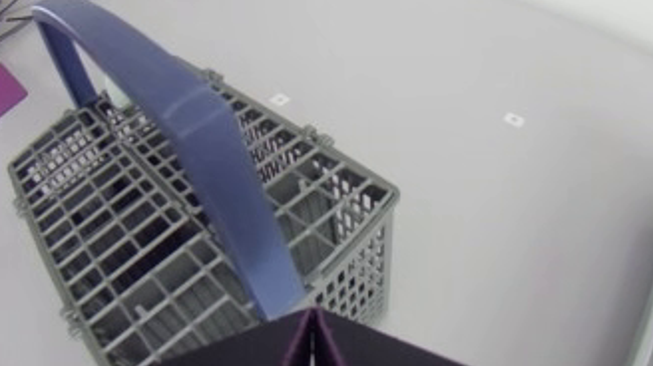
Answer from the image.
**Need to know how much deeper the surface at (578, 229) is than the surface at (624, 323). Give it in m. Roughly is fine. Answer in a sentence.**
The surface at (578, 229) is more remote from the camera than the surface at (624, 323) by 0.06 m.

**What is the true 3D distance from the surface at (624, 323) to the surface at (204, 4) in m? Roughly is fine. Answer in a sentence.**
Measured point to point, the surface at (624, 323) and the surface at (204, 4) are 0.69 m apart.

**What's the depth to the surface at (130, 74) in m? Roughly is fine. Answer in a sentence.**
The depth of the surface at (130, 74) is 0.12 m.

